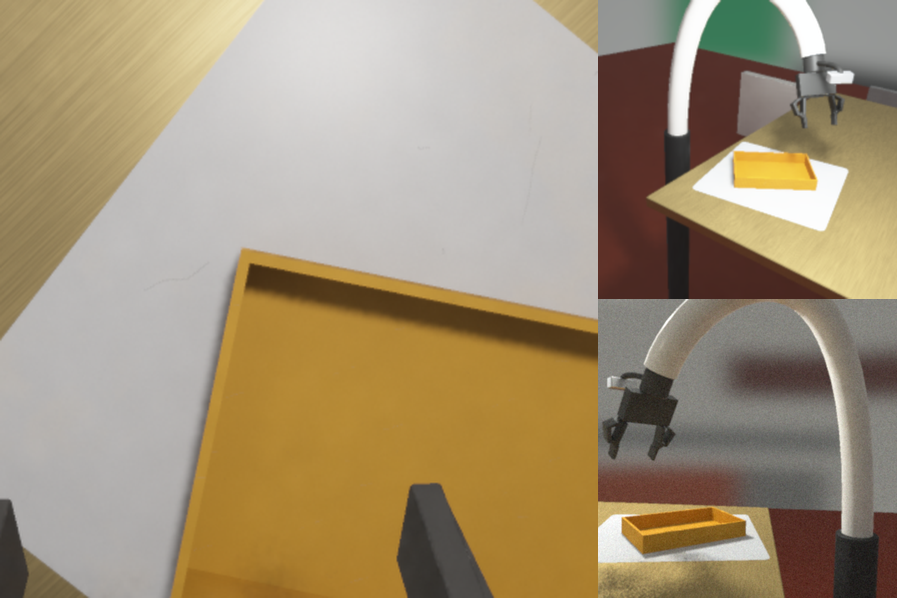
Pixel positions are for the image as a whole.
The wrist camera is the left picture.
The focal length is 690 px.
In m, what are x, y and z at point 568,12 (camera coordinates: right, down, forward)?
(0.118, -0.127, 0.315)

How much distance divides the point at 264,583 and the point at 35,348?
0.15m

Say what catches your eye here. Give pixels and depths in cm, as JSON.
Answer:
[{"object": "tray", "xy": [470, 412], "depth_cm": 32.7}]

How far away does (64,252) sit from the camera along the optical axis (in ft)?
1.01

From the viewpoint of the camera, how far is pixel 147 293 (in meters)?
0.31

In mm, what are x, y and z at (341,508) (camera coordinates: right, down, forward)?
(19, 98, 328)

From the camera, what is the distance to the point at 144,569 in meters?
0.33

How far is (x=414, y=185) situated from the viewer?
12.50 inches

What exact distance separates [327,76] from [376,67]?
22 millimetres

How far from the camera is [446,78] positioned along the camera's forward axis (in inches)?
12.34

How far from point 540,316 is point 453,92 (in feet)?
0.35

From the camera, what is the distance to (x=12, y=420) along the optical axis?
0.32 meters

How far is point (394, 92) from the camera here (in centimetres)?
31.2

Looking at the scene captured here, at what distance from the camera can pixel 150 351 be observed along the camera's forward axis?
1.038ft
